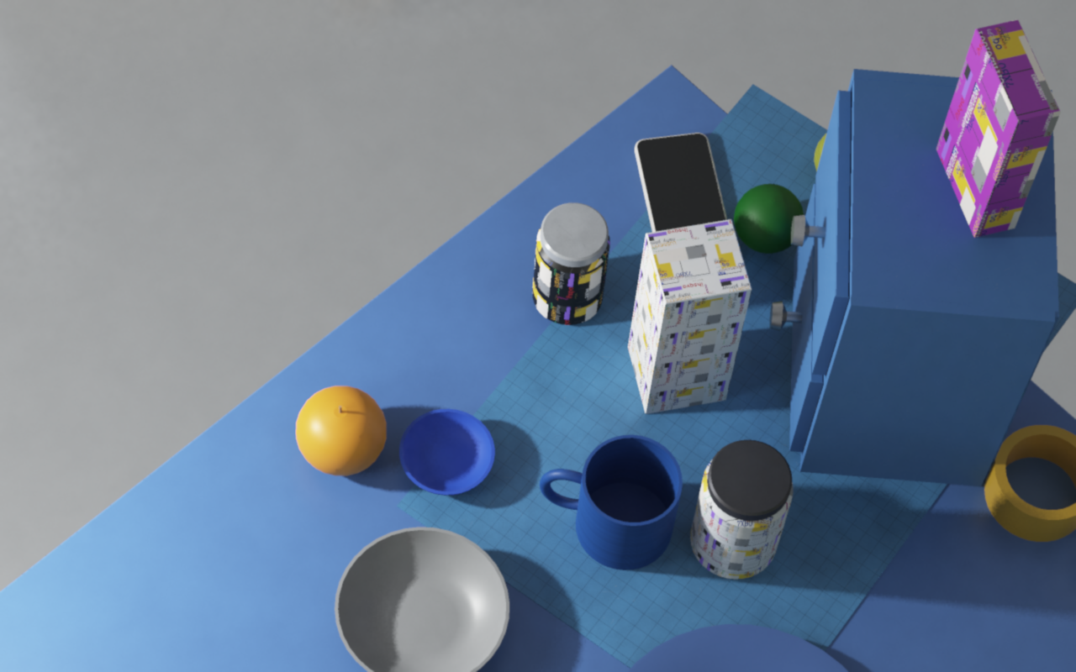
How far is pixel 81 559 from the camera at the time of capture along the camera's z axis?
2.371 m

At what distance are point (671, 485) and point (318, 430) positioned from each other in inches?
12.54

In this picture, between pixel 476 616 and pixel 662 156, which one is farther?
pixel 662 156

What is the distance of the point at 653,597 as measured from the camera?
93.57 inches

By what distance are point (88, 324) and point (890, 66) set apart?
1.090 m

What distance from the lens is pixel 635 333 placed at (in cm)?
244.3

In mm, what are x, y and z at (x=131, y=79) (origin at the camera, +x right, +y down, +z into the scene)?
(-522, -330, 3410)

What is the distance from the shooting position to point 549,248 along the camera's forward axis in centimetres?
240.3

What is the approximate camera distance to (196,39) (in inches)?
135.57

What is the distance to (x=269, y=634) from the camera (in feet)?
7.692

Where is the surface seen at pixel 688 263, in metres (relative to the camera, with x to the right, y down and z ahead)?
(0.131, -0.063, 2.299)

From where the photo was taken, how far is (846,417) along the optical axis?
234.2 centimetres

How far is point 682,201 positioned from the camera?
2.567 metres

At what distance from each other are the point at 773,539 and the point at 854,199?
1.053 ft

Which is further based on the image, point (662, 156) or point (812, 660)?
point (662, 156)

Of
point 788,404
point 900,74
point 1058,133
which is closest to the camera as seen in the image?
point 900,74

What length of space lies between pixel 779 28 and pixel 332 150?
2.018 feet
